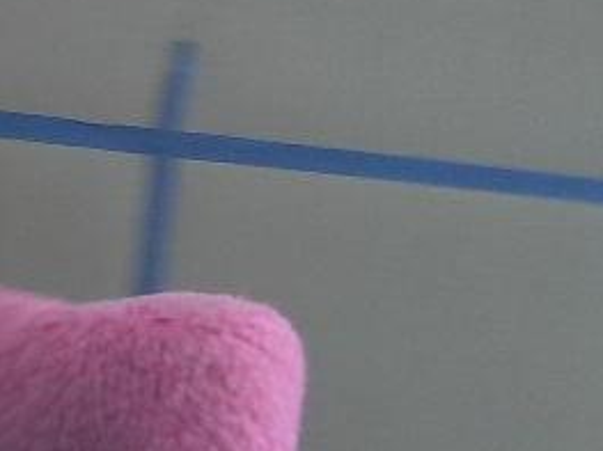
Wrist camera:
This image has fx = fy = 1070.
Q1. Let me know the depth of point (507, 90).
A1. Somewhere near 434 millimeters.

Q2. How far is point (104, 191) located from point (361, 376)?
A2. ~124 millimeters

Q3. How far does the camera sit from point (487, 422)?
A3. Looks like 443 millimeters.

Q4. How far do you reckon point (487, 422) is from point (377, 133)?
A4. 124 millimeters or so.

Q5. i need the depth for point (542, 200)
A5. It's roughly 444 millimeters from the lens.

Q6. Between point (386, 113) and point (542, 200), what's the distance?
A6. It comes to 75 millimeters.

